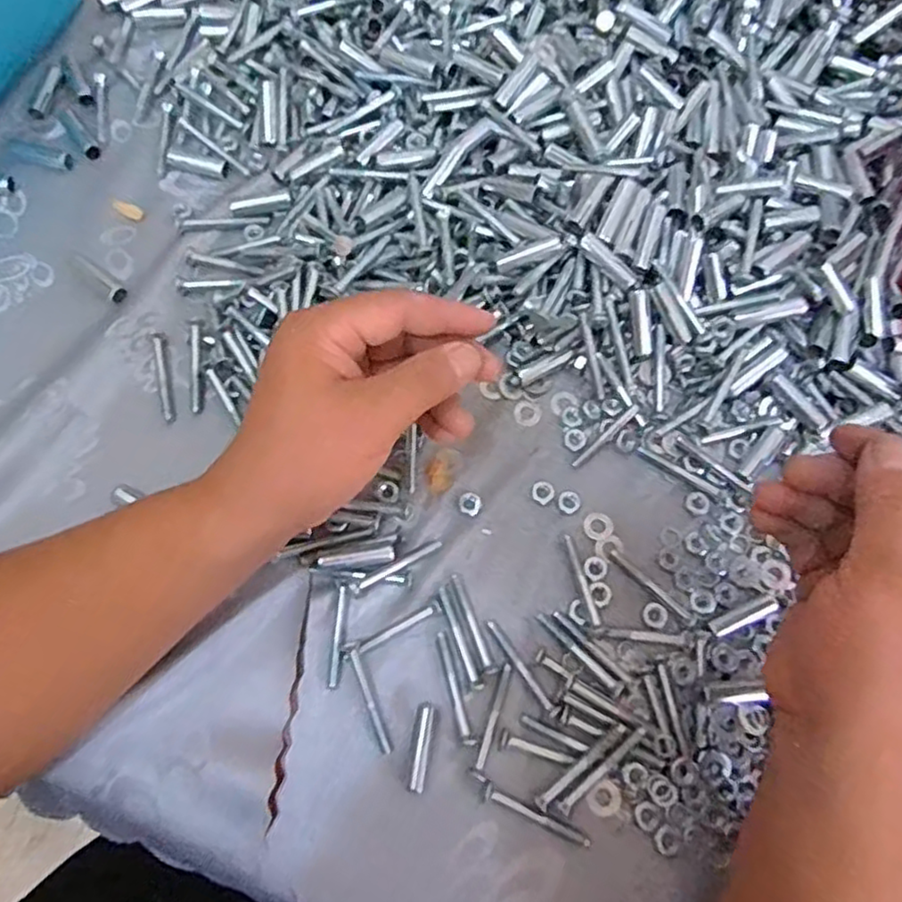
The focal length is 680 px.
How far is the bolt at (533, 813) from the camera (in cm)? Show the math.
Opposite edges: (482, 788), (589, 845)
Physical size ≈ 5.9 cm
Size in pixels = √((589 - 482)² + (845 - 788)²) = 121 px
Depth = focal length × physical size / size in pixels = 680 × 5.9 / 121 = 33.2 cm
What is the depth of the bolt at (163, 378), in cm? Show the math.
Opposite edges: (157, 332), (169, 424)
Physical size ≈ 5.4 cm
Size in pixels = √((169 - 157)² + (424 - 332)²) = 93 px
Depth = focal length × physical size / size in pixels = 680 × 5.4 / 93 = 39.5 cm
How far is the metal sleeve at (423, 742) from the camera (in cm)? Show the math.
Opposite edges: (428, 702), (413, 793)
Physical size ≈ 4.5 cm
Size in pixels = √((428 - 413)² + (793 - 702)²) = 92 px
Depth = focal length × physical size / size in pixels = 680 × 4.5 / 92 = 33.3 cm
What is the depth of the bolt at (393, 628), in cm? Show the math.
Opposite edges: (357, 650), (437, 606)
Physical size ≈ 4.7 cm
Size in pixels = √((437 - 357)² + (650 - 606)²) = 91 px
Depth = focal length × physical size / size in pixels = 680 × 4.7 / 91 = 35.1 cm
